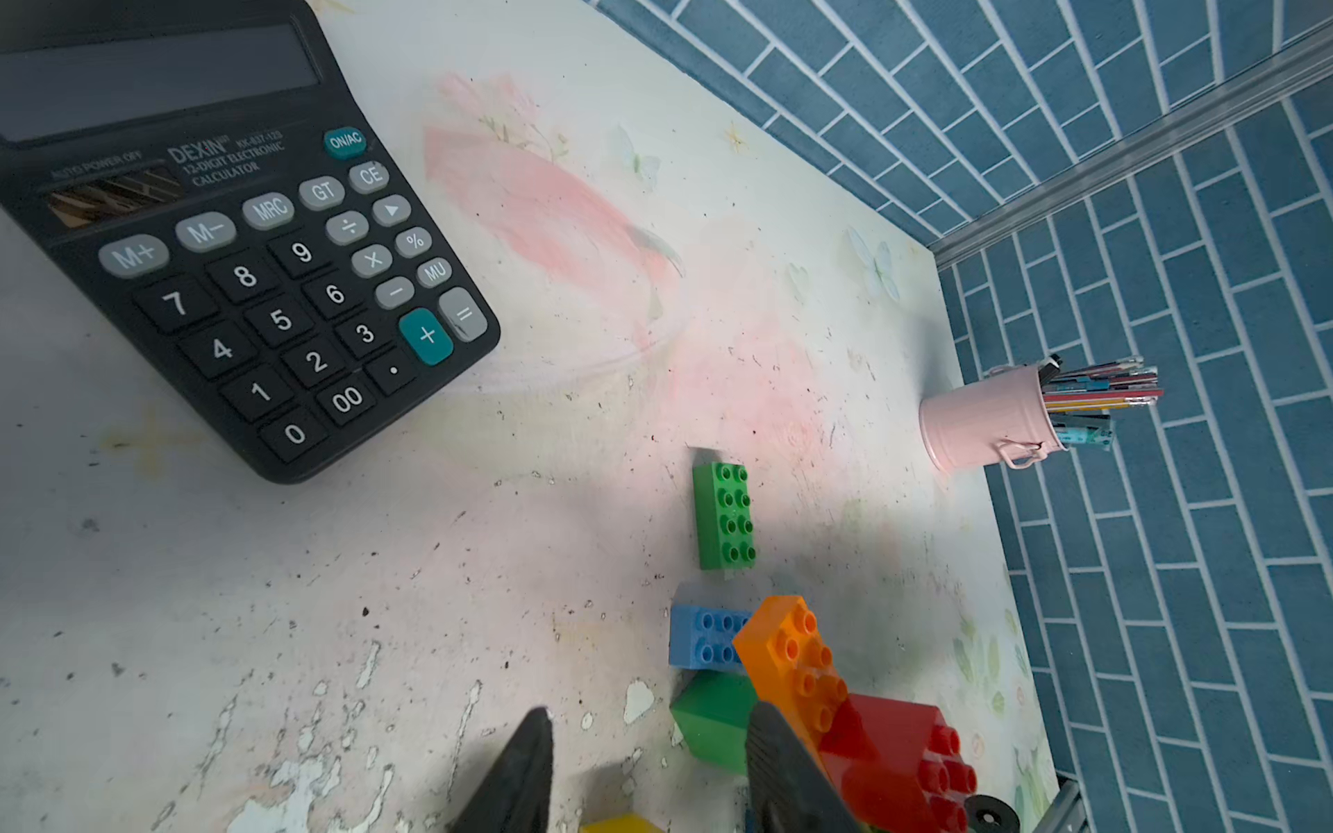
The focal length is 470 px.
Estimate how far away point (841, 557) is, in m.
0.40
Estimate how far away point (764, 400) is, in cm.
38.1
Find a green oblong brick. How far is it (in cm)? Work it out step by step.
Position in the image: (723, 515)
Edge pixels: (695, 518), (750, 513)
Apparent size = sqrt((750 - 695)^2 + (518 - 513)^2) = 55 px
Physical size: about 3.6 cm
Distance = focal length * physical size / apparent size = 470 * 3.6 / 55 = 30.8 cm
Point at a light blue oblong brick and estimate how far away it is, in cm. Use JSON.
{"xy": [702, 638], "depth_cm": 26.6}
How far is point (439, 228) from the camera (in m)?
0.22
